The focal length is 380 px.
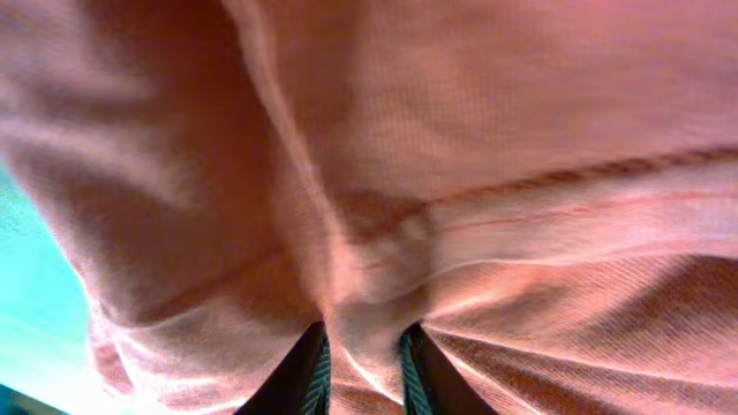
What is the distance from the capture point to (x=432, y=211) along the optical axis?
84mm

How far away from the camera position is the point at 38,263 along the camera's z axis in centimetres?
14.0

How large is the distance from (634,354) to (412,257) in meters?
0.055

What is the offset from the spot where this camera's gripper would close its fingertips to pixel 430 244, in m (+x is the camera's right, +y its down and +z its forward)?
(0.015, -0.025, -0.008)

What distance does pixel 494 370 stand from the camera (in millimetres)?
97

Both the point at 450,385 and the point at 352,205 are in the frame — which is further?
the point at 352,205

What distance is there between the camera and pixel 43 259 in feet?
0.452

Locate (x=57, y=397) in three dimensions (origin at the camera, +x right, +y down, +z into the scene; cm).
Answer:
(-23.5, 14.2, 27.8)

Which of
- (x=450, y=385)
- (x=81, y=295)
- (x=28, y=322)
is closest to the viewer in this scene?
(x=450, y=385)

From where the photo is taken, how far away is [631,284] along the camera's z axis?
0.266 feet

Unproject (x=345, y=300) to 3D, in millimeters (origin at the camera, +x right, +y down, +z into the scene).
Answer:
(-7, 24, 98)

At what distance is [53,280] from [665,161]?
0.200 meters

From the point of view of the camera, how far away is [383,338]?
99 millimetres

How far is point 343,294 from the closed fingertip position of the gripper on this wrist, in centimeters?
1.3

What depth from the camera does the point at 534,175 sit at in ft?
0.249

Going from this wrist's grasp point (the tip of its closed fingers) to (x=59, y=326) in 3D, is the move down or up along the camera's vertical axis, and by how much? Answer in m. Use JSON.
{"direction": "down", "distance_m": 0.024}

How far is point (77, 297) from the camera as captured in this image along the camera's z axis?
0.488ft

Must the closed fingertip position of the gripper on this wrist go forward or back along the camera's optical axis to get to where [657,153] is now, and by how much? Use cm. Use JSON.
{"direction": "back", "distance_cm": 2.6}

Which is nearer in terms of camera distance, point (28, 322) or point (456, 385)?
point (456, 385)

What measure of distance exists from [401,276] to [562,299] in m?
0.037

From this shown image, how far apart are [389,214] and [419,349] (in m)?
0.030

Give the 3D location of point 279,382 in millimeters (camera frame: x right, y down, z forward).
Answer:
(-16, 30, 64)

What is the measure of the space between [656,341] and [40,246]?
18.8 centimetres

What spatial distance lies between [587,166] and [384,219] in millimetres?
43

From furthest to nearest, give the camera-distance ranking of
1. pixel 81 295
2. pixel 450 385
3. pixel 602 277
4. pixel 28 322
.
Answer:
1. pixel 28 322
2. pixel 81 295
3. pixel 602 277
4. pixel 450 385

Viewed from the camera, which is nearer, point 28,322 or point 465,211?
point 465,211

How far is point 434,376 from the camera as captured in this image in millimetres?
65
